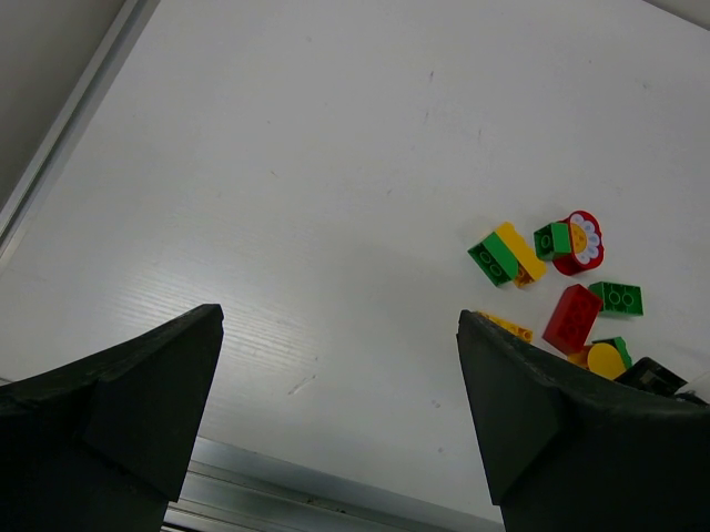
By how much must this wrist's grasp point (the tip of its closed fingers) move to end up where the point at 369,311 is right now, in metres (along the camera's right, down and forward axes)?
(0.020, 0.023, 0.260)

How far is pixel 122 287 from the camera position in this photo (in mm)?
371

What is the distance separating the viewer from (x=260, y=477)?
361 mm

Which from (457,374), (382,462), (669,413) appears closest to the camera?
(669,413)

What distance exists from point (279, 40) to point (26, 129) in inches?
10.22

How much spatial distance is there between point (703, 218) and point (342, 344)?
0.470 m

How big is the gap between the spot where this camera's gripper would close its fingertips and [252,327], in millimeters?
252

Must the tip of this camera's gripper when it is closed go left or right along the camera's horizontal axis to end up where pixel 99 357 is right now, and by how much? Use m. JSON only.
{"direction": "left", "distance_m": 0.051}

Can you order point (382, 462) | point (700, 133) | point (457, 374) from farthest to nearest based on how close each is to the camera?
point (700, 133)
point (457, 374)
point (382, 462)

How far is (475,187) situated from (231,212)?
25.4 centimetres

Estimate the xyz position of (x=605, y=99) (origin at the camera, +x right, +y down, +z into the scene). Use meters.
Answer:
(0.313, -0.214, 0.539)

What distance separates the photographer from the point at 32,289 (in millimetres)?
357

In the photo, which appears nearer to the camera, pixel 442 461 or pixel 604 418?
pixel 604 418

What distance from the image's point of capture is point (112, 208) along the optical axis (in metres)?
0.385

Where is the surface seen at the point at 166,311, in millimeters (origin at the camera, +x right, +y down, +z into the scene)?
(-162, 36, 373)

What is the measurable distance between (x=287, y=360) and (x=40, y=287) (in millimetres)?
214

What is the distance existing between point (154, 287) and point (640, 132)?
0.584m

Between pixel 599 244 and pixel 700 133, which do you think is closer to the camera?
pixel 599 244

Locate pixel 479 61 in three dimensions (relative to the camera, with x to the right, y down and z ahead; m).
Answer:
(0.148, -0.248, 0.513)

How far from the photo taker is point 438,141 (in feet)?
1.547

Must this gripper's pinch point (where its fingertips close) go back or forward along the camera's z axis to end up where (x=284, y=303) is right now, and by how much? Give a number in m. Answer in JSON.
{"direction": "forward", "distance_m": 0.246}

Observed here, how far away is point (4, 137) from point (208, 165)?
0.173 meters

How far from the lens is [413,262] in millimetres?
431

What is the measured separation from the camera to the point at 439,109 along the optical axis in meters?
0.483

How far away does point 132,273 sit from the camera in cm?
37.5

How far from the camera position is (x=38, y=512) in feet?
0.225

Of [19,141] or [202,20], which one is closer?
[19,141]
